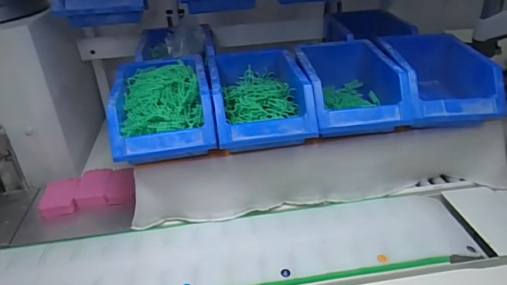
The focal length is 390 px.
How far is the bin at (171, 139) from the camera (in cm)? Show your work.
Edges: (106, 119), (212, 105)
Physical size ≈ 14.4 cm
Size in pixels = √((212 − 106)² + (119 − 105)²) = 107 px
Distance from the camera = focal length × physical size ÷ size in pixels = 390 × 14.4 ÷ 107 = 52.5 cm
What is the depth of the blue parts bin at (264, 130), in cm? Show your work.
Edges: (213, 104), (313, 91)
Physical size ≈ 14.0 cm
Size in pixels = √((313 − 213)² + (104 − 91)²) = 101 px
Distance from the camera = focal length × physical size ÷ size in pixels = 390 × 14.0 ÷ 101 = 54.1 cm
